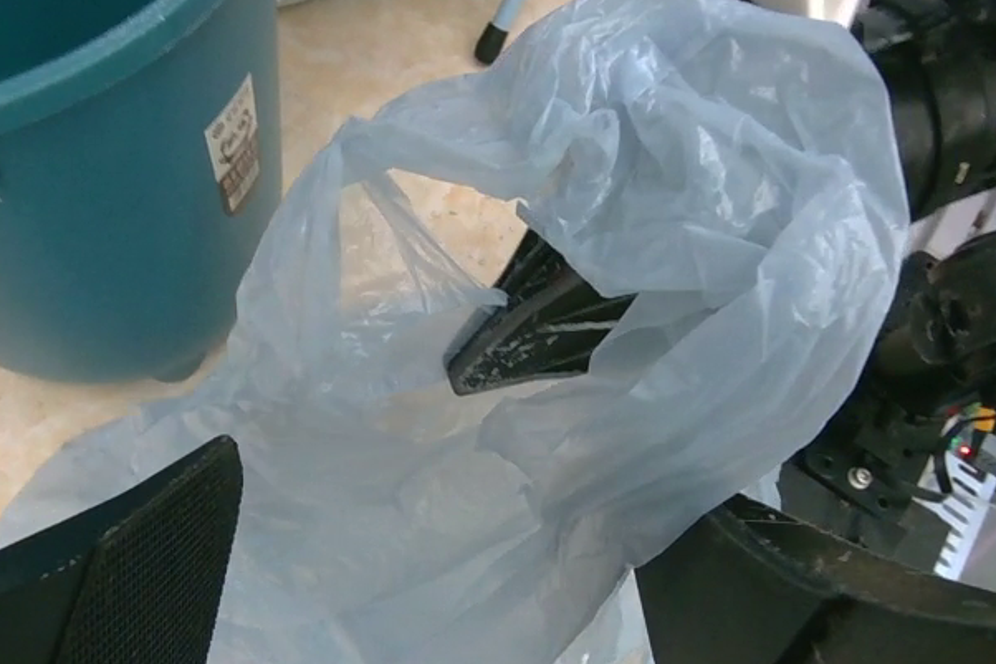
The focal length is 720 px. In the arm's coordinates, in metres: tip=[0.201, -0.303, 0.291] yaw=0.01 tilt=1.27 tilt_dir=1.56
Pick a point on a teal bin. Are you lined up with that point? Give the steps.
Teal bin: pixel (2, 146)
Going straight down, the gripper lands at: (383, 584)
Offset right in the picture: about -0.111 m
Offset up in the picture: about 0.083 m
Picture right, in the arm's axes = (cos(yaw), sin(yaw)) = (cos(0.01), sin(0.01)) = (1.000, 0.010)
Picture up, in the arm's axes = (-sin(yaw), cos(yaw)) = (-0.010, 1.000)
Move = offset right * picture right + offset up * picture up = -0.111 * (1.000, 0.010) + 0.083 * (-0.010, 1.000) = (-0.112, 0.082) m
Target = tip + move = (0.201, -0.303) + (-0.112, 0.082) = (0.089, -0.221) m
Length of the move = sqrt((-0.112)^2 + 0.082^2) = 0.139 m
Lined up (within 0.02 m)? 0.139 >= 0.02, so no
